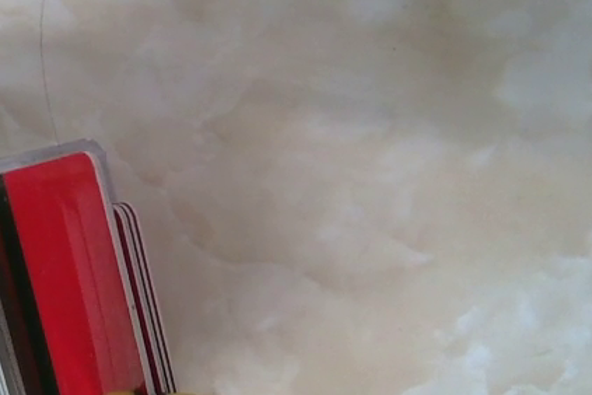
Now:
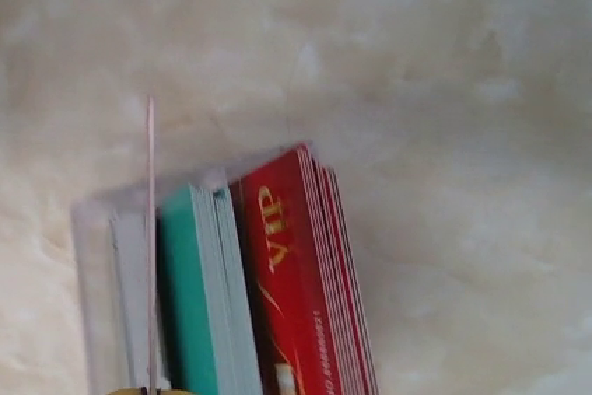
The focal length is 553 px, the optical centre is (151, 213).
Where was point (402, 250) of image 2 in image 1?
[244, 243]
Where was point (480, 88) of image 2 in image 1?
[352, 0]
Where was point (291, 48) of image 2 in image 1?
out of view
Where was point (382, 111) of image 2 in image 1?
[215, 36]
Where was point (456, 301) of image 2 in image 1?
[312, 308]
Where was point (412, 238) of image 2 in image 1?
[257, 227]
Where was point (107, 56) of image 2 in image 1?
out of view
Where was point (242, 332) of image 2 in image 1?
out of view
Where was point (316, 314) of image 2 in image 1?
out of view
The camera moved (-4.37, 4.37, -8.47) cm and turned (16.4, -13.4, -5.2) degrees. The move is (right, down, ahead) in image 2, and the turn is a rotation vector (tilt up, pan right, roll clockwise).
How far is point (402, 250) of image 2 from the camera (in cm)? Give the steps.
Match in image 1: (244, 243)
Lens distortion: small
Corrected for the turn = (244, 243) rotated by (-16.4, 13.4, 5.2) degrees = (385, 434)
Parallax in y = 434 − 250 = 184 px
Pixels from centre = 434 − 213 = 221 px
Depth = (focal length × move down − pixels from centre × move ahead) / parallax = (553 × 4.37 − 221 × (-8.47)) / 184 = (2416.61 − (-1871.87)) / 184 = 4288.48 / 184 = 23.3 cm
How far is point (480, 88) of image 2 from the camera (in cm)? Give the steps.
Match in image 1: (352, 0)
Lens distortion: small
Corrected for the turn = (352, 0) rotated by (-16.4, 13.4, 5.2) degrees = (509, 179)
Parallax in y = 179 − 88 = 91 px
Pixels from centre = 179 − 213 = -34 px
Depth = (focal length × move down − pixels from centre × move ahead) / parallax = (553 × 4.37 − (-34) × (-8.47)) / 91 = (2416.61 − 287.98) / 91 = 2128.63 / 91 = 23.4 cm
